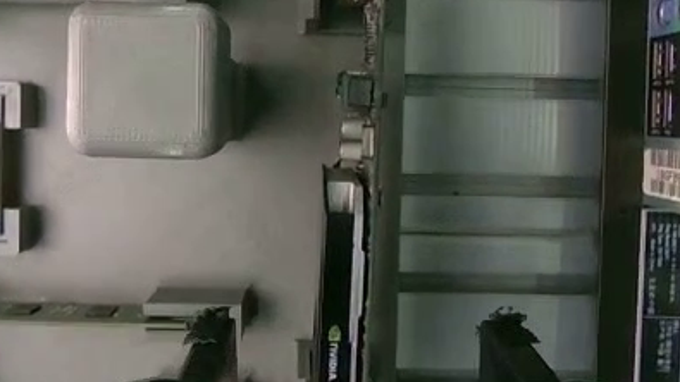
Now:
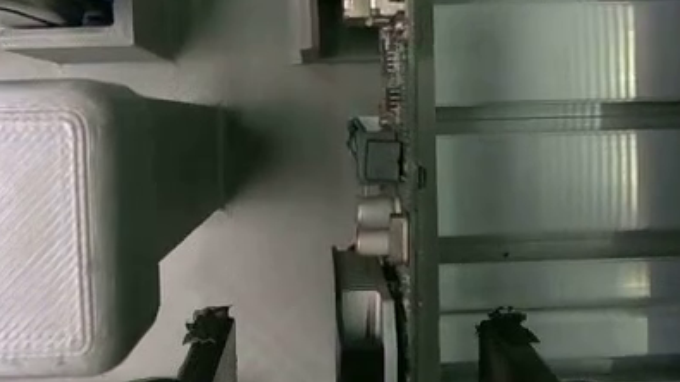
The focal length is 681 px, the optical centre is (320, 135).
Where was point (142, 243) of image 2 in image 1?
[223, 96]
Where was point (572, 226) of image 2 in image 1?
[505, 170]
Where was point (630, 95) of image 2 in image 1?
[554, 72]
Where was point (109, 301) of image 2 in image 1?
[211, 116]
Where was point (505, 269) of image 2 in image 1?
[452, 201]
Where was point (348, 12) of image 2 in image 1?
out of view
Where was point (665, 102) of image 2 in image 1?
[579, 79]
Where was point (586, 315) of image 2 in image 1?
[513, 240]
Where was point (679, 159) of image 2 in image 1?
[589, 123]
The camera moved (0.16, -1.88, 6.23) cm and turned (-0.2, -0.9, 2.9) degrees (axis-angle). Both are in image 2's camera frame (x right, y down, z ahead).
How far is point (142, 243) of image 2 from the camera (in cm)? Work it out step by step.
Same point in image 1: (223, 96)
Lens distortion: small
Corrected for the turn = (223, 96) rotated by (0.2, 0.9, -2.9) degrees = (232, 98)
Parallax in y = 98 - 243 = -145 px
Pixels from centre = 98 - 135 = -37 px
Depth = (focal length * move down - pixels from centre * move ahead) / parallax = (681 * (-1.88) - (-37) * 6.23) / (-145) = (-1280.28 - (-230.51)) / (-145) = -1049.77 / (-145) = 7.2 cm
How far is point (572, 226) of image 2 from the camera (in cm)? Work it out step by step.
Same point in image 1: (505, 170)
Lens distortion: small
Corrected for the turn = (505, 170) rotated by (0.2, 0.9, -2.9) degrees = (518, 158)
Parallax in y = 158 - 226 = -68 px
Pixels from centre = 158 - 135 = 23 px
Depth = (focal length * move down - pixels from centre * move ahead) / parallax = (681 * (-1.88) - 23 * 6.23) / (-68) = (-1280.28 - 143.29) / (-68) = -1423.57 / (-68) = 20.9 cm
